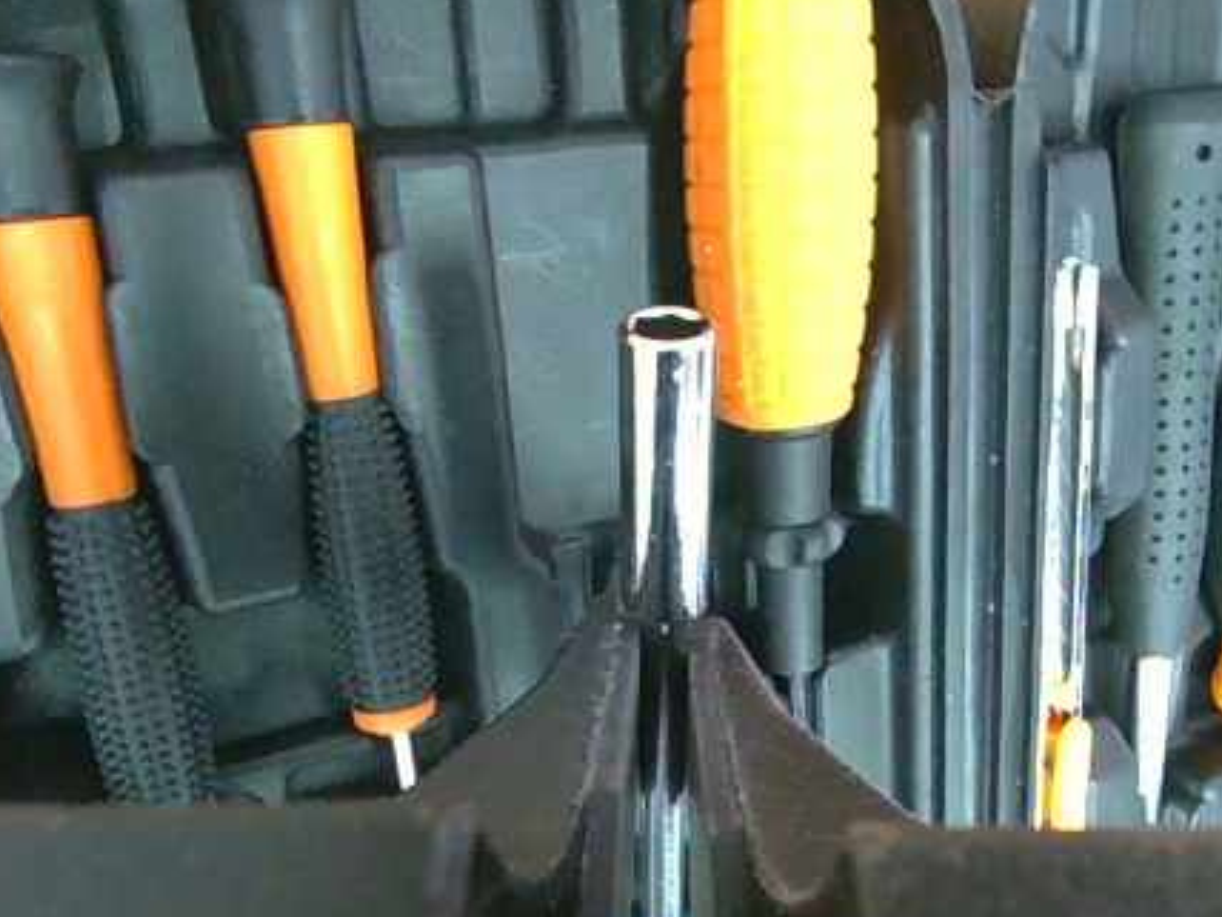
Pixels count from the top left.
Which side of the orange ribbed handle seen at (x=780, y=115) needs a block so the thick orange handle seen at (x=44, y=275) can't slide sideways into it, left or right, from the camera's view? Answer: left
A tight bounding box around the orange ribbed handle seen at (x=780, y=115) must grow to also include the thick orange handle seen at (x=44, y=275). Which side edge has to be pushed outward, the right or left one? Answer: left
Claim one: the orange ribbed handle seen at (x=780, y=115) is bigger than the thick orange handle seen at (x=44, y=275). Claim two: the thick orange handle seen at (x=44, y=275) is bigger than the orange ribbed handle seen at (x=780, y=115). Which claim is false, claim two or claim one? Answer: claim two
